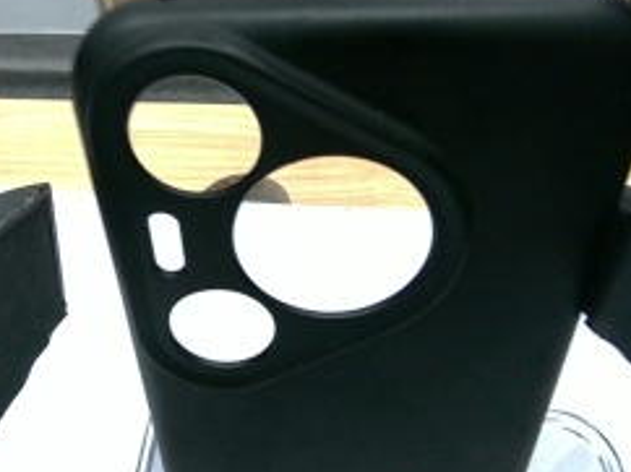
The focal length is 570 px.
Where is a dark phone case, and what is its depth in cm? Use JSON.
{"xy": [475, 87], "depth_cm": 6.3}
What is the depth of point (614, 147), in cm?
7.1
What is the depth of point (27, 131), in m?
0.34
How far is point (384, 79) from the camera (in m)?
0.06
